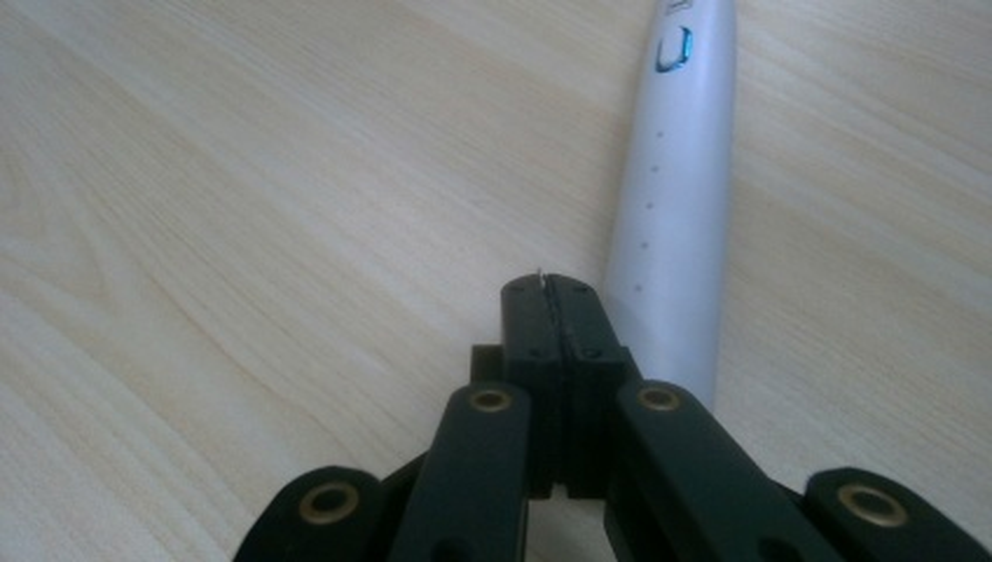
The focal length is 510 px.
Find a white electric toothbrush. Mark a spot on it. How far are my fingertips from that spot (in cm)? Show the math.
Where the fingertips would meet: at (535, 310), depth ≈ 11.2 cm
White electric toothbrush: at (663, 286), depth ≈ 9.3 cm
Forward = object depth − fingertip depth = 9.3 − 11.2 = -1.9 cm
Right of the fingertips ≈ 2.2 cm
Down from the fingertips ≈ -0.5 cm
Distance = √(forward² + right² + down²) = √((-1.9)² + 2.2² + (-0.5)²) = 2.9 cm
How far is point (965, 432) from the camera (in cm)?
11.4
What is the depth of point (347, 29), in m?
0.173
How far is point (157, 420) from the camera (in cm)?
12.4
